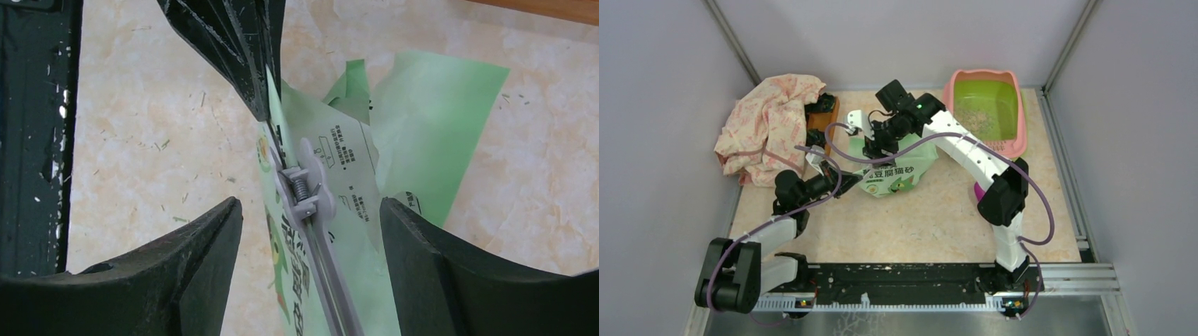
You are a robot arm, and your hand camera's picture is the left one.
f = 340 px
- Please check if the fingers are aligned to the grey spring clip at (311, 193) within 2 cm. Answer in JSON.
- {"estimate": true}
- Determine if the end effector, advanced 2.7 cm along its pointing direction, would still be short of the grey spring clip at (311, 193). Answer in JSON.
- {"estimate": false}
